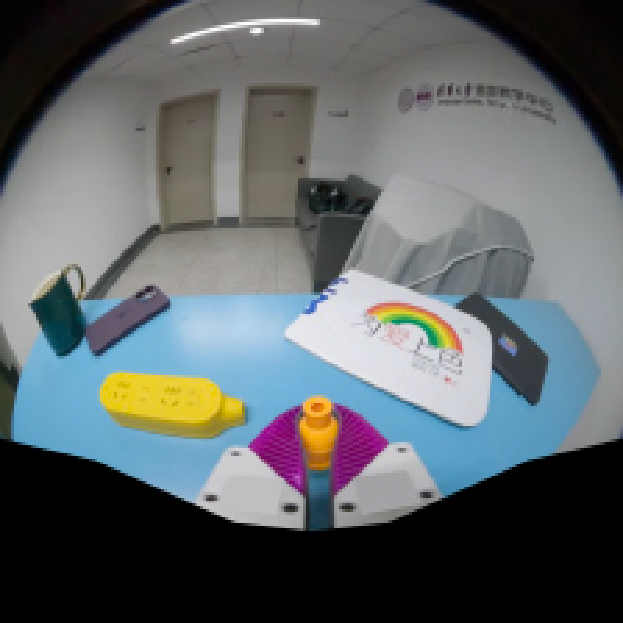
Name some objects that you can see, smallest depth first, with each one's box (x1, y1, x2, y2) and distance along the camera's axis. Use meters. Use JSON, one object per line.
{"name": "yellow power strip", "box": [100, 373, 245, 437], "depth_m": 0.187}
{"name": "white rainbow board", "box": [286, 270, 492, 426], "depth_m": 0.292}
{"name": "purple smartphone", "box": [86, 286, 170, 356], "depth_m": 0.328}
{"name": "gray cloth cover", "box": [342, 175, 534, 298], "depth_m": 0.637}
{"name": "gray sofa", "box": [295, 175, 381, 292], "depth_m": 1.557}
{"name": "beige door", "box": [159, 95, 217, 228], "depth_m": 2.231}
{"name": "black bag", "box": [309, 181, 348, 214], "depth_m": 2.371}
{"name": "beige door", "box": [242, 89, 314, 220], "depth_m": 2.457}

